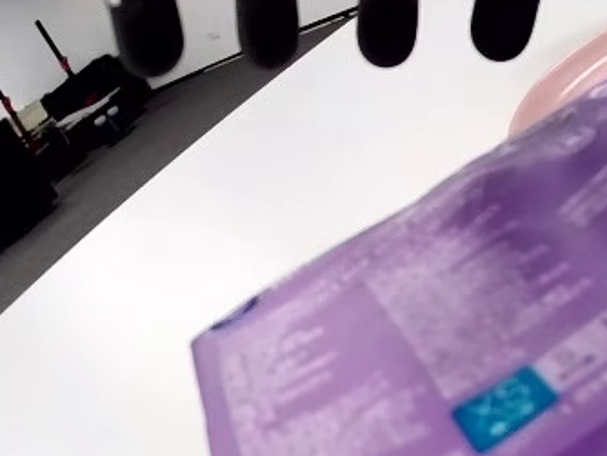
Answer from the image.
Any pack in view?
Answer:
yes
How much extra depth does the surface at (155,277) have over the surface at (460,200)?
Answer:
about 11.9 in
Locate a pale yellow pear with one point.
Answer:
not found
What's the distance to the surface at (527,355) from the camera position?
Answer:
about 3.6 in
